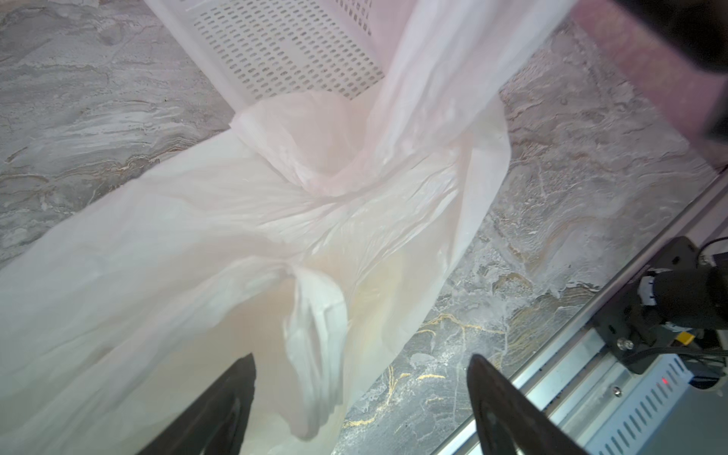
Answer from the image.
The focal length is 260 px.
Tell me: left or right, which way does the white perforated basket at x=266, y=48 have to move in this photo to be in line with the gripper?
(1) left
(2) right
2
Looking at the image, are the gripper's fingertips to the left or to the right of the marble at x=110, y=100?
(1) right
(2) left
1
